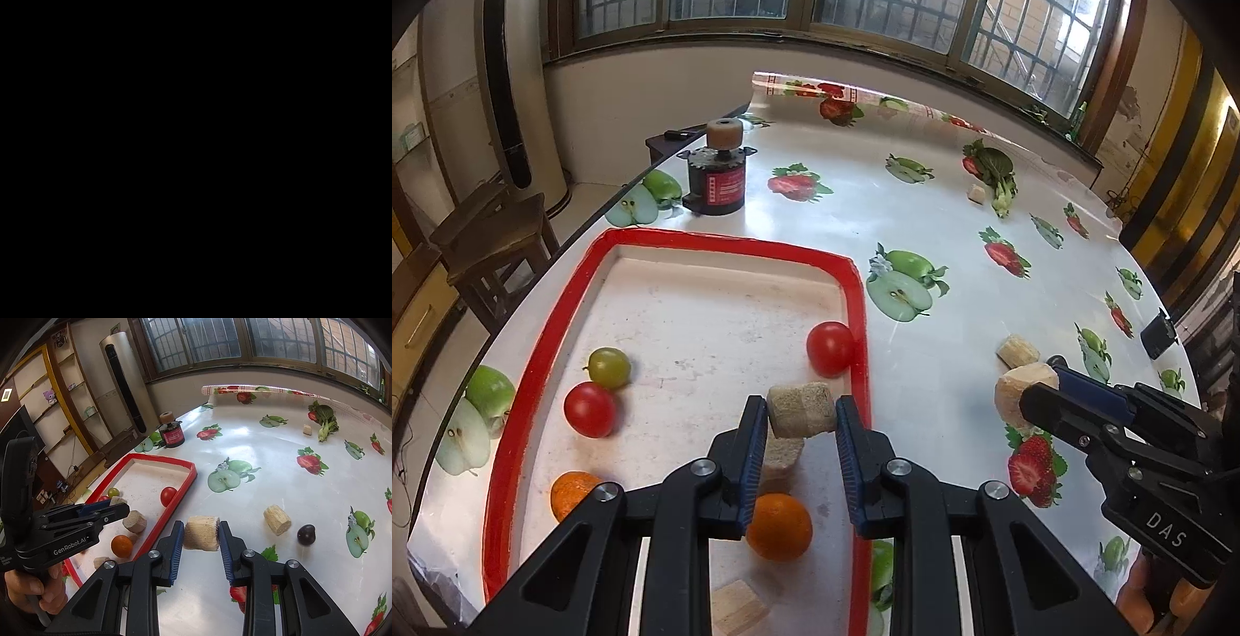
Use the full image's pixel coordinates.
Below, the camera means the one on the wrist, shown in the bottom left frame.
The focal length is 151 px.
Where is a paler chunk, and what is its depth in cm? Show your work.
Pixel: (201, 536)
Edges: (200, 550), (203, 515)
Apparent size = √((203 - 200)² + (550 - 515)²) = 35 px
Real size ≈ 3.1 cm
Depth = focal length · real size / apparent size = 151 · 3.1 / 35 = 13.4 cm
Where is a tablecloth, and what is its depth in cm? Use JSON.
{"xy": [269, 469], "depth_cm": 26.0}
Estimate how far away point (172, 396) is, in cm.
163.0
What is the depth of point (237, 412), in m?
0.46
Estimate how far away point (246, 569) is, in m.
0.07
